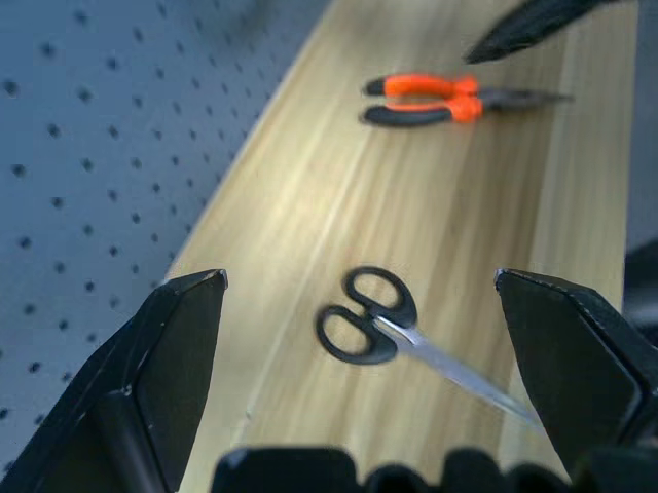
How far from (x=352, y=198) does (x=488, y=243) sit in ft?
0.33

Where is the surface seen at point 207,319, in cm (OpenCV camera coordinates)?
(-2.8, 1.6, 9.3)

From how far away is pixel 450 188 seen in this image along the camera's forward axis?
0.29 metres

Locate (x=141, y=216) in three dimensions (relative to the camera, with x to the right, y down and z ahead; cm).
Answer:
(-11.6, -2.2, 25.3)

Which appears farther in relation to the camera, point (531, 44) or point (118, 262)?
point (118, 262)

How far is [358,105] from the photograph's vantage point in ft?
1.13

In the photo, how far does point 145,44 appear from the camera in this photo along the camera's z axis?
22.2 centimetres

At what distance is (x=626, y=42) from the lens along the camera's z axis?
13.60 inches

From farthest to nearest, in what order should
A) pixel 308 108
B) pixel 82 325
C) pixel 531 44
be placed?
pixel 308 108, pixel 82 325, pixel 531 44

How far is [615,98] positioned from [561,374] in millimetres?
334

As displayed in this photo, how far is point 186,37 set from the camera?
0.816 feet

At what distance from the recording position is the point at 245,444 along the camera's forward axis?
23.4cm

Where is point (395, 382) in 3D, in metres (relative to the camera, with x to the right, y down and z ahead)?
(0.040, 0.078, 0.238)

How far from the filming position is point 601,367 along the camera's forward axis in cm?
6.7

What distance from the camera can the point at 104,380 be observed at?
63 mm

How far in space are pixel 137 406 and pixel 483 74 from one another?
369 mm

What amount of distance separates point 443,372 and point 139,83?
0.24 m

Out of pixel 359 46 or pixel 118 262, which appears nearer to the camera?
pixel 118 262

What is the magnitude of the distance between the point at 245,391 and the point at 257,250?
9.7 centimetres

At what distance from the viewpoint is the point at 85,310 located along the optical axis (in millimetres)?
231

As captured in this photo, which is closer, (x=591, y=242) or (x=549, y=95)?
(x=591, y=242)

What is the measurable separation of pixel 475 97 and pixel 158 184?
245 millimetres

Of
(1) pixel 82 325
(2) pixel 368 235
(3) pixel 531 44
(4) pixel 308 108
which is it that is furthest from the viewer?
(4) pixel 308 108
